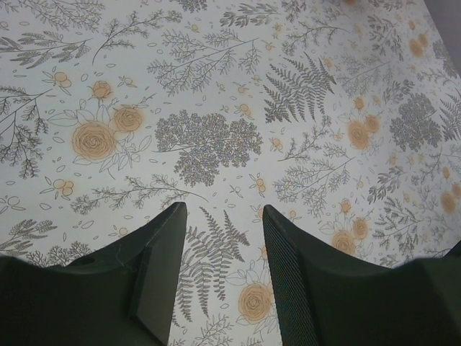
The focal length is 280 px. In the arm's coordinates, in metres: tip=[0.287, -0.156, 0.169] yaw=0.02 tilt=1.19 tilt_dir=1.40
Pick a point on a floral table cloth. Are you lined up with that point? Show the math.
Floral table cloth: at (314, 108)
Where the gripper would land if lowered vertically: (161, 230)
Offset right in the picture ~ 0.206 m
Offset up in the picture ~ 0.178 m
Picture right, in the arm's axes = (cos(yaw), sin(yaw)) = (cos(0.02), sin(0.02)) = (1.000, 0.020)
Picture up, in the arm's axes = (-sin(yaw), cos(yaw)) = (-0.020, 1.000)
Move = offset right * picture right + offset up * picture up = 0.206 * (1.000, 0.020) + 0.178 * (-0.020, 1.000) = (0.202, 0.182) m
Goal = tip + move = (0.287, -0.156) + (0.202, 0.182) = (0.489, 0.026) m
Length of the move = sqrt(0.202**2 + 0.182**2) = 0.272 m
Lined up (within 0.02 m)? 0.272 >= 0.02, so no
